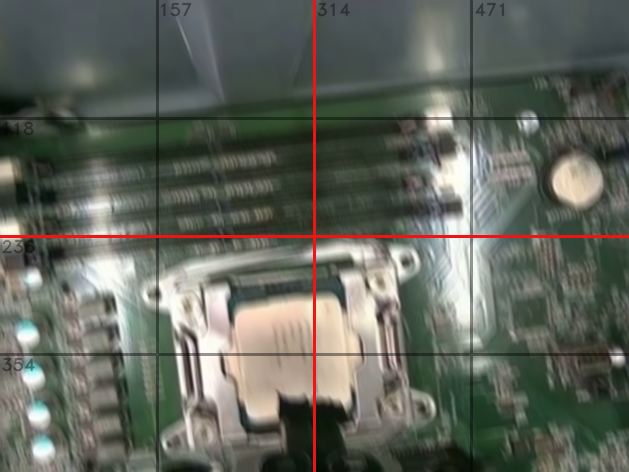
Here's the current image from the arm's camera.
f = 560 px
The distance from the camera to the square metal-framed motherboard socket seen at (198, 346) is 202 mm.
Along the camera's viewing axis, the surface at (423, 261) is 215 mm out.
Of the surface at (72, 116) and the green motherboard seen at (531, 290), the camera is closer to the surface at (72, 116).
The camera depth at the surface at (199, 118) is 201 mm.
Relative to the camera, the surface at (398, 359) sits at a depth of 210 mm.
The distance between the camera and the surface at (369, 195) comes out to 208 mm.
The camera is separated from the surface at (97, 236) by 199 mm.
